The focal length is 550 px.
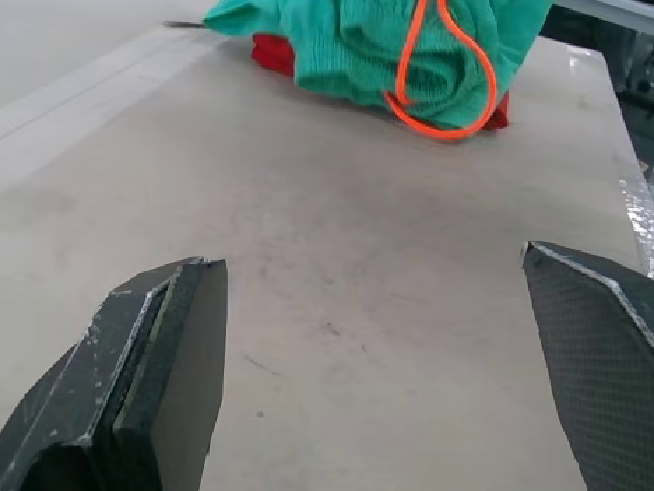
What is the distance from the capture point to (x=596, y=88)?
1.974 ft

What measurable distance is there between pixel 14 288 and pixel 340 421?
15.0cm

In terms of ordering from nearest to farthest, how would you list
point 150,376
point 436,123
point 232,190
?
point 150,376
point 232,190
point 436,123

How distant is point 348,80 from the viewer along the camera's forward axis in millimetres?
418

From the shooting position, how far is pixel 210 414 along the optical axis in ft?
0.264

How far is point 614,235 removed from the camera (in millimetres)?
366

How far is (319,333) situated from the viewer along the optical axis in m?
0.246

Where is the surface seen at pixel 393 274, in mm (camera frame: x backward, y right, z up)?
(-284, 34, -15)

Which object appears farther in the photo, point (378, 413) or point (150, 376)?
point (378, 413)

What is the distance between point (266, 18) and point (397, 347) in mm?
302

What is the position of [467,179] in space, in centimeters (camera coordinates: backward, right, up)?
(-38.9, 9.8, 4.6)

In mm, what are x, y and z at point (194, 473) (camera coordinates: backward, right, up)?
(-72, -17, -30)

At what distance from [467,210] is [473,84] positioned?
0.367 ft

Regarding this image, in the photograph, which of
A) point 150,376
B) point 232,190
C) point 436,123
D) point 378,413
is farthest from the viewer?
point 436,123

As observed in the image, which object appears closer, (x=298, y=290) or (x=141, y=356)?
(x=141, y=356)

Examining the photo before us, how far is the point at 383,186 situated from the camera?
1.175 feet

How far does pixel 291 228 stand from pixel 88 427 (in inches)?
9.63

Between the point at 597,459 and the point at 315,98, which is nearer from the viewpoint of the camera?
the point at 597,459

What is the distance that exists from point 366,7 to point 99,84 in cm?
19.9

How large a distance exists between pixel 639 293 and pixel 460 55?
1.196 ft

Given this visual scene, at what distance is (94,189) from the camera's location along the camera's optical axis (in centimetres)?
29.7

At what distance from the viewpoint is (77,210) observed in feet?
0.922

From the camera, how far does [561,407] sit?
0.088m
